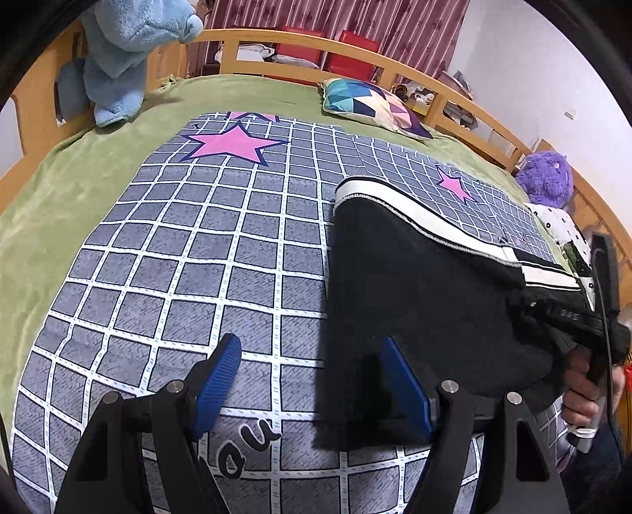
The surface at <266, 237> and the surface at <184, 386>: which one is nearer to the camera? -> the surface at <184, 386>
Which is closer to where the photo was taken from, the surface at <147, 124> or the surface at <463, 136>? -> The surface at <147, 124> is in front.
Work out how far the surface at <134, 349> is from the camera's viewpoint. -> 12.9 centimetres.
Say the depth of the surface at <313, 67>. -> It's about 128.4 centimetres away.
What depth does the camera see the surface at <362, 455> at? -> About 12.5 centimetres.
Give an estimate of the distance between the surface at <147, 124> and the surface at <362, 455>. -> Approximately 63.2 centimetres.
